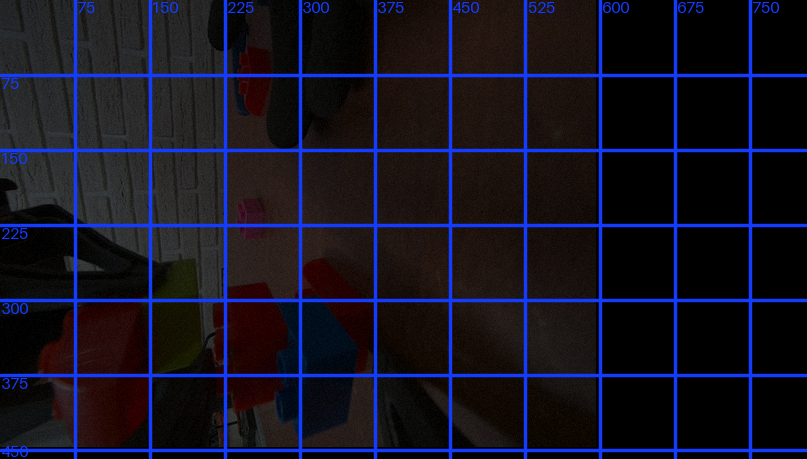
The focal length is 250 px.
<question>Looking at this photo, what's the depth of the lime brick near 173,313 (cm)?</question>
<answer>9.8</answer>
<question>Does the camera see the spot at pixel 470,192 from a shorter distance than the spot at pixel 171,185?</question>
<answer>Yes</answer>
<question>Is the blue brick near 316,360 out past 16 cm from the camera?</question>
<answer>No</answer>
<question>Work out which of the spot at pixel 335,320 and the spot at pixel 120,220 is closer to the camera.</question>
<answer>spot at pixel 335,320</answer>
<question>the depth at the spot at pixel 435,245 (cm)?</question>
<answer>7.3</answer>
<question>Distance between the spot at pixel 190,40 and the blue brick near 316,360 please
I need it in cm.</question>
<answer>64.5</answer>
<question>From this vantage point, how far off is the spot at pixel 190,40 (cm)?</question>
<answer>52.6</answer>
